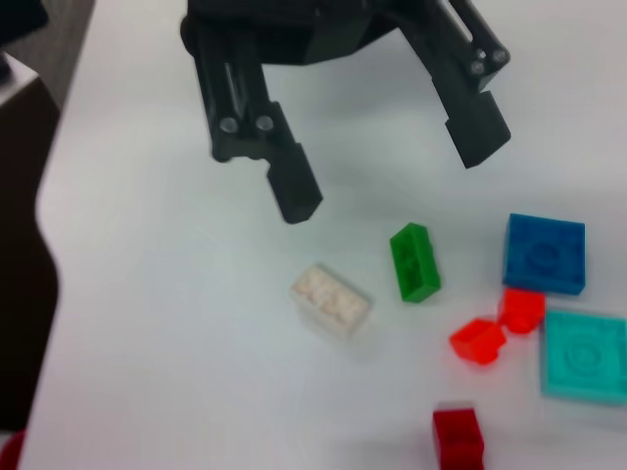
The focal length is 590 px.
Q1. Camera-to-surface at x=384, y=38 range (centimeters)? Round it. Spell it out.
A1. Thirty-five centimetres.

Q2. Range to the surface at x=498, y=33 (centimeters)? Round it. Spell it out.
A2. Thirty-four centimetres.

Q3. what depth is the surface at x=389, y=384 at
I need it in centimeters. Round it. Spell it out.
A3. Twenty-four centimetres.

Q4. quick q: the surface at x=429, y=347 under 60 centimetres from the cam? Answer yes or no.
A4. Yes.

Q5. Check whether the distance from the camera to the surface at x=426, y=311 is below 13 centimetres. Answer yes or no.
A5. No.

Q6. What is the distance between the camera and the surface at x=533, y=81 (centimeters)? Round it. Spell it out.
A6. Thirty-two centimetres.

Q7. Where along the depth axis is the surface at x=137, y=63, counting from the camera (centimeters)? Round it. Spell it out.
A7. Thirty-five centimetres.

